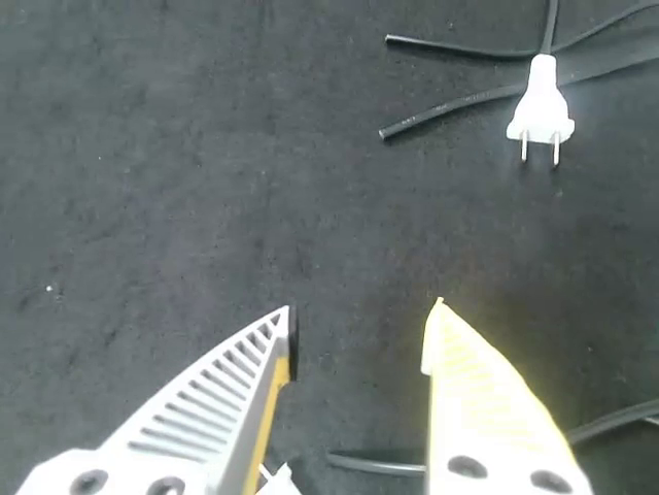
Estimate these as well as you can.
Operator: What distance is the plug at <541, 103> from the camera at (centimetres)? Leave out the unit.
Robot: 19
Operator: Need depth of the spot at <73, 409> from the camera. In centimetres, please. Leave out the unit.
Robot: 19
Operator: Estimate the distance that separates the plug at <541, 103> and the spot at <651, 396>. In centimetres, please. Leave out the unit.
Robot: 12
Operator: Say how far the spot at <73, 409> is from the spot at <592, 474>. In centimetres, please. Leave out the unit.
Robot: 20
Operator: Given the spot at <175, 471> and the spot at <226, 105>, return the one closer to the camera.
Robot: spot at <175, 471>
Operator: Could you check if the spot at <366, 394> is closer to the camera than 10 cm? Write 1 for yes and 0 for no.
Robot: 0
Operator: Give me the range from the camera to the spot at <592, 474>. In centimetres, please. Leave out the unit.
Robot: 17
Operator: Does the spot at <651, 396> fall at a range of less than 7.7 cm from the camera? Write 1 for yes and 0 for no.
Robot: 0
